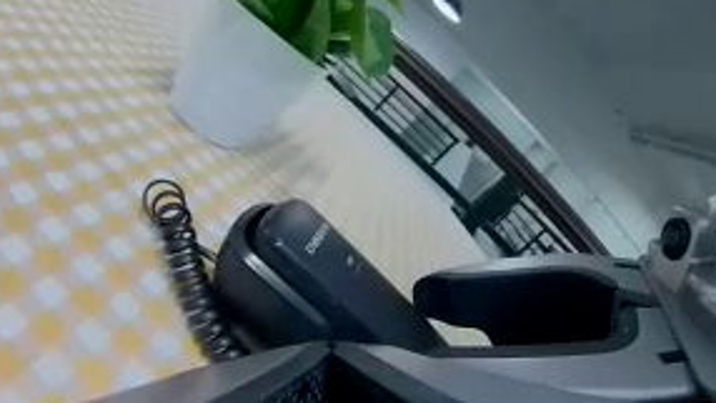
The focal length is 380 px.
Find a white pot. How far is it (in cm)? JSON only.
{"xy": [239, 78], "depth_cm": 25.2}
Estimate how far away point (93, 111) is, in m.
0.204
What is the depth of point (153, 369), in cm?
11.9
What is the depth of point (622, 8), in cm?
309.3
